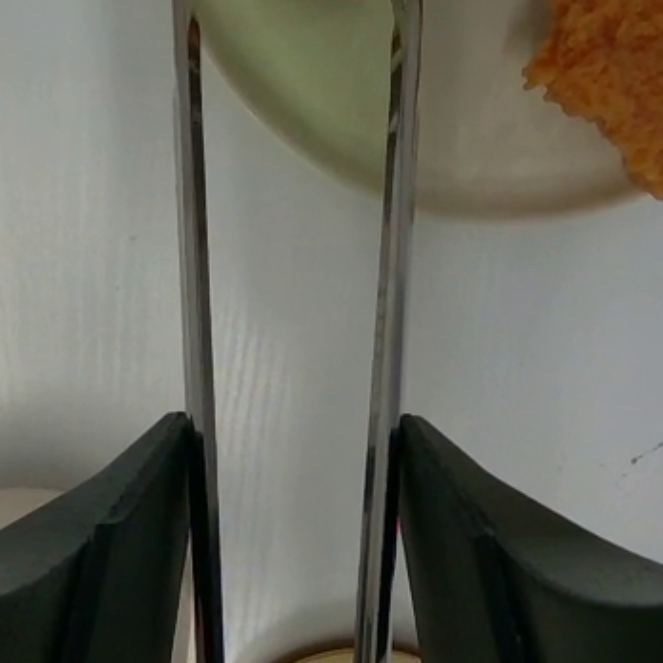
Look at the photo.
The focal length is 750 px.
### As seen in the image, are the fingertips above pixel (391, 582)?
Yes.

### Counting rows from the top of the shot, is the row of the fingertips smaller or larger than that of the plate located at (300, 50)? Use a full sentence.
The row number is larger for the fingertips.

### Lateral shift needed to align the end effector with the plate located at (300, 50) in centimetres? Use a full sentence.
The left/right gap between the gripper fingers and the plate located at (300, 50) measures 0.2 centimetres right.

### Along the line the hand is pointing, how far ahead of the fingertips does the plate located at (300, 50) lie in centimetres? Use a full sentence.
In the gripper's forward direction, the gap from the tips to the plate located at (300, 50) measures 11.1 centimetres.

